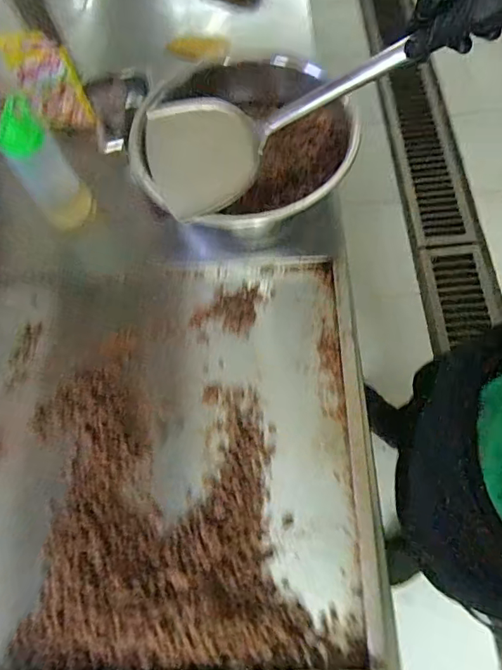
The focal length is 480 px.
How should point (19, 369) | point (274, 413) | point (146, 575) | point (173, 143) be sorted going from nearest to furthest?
point (173, 143)
point (146, 575)
point (274, 413)
point (19, 369)

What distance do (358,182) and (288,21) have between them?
2.066ft

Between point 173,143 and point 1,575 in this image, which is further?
point 1,575

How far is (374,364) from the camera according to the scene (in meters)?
1.551

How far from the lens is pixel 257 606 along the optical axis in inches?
22.21

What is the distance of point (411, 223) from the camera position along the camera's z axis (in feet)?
5.652

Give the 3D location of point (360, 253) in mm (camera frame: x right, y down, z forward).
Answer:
(390, -289, 1658)

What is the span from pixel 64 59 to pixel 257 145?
0.537 metres

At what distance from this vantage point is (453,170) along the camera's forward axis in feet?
5.854

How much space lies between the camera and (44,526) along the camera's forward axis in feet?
2.122

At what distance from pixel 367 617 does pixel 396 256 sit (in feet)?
4.350

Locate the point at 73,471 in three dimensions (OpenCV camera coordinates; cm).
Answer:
(-23.7, 18.2, 66.0)

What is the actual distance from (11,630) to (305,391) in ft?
1.492

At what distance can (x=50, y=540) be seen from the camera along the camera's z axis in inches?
24.95

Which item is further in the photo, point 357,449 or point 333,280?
point 333,280

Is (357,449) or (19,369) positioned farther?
(19,369)

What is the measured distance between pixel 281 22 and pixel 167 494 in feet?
3.873

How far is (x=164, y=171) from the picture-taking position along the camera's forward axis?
0.533 m

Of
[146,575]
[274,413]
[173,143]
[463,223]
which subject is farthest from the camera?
[463,223]

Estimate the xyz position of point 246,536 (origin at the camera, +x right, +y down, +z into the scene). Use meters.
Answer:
(-0.005, 0.245, 0.598)

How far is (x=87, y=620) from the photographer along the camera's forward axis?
1.887 ft

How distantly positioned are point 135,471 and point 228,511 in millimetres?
138

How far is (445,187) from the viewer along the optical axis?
177.0cm
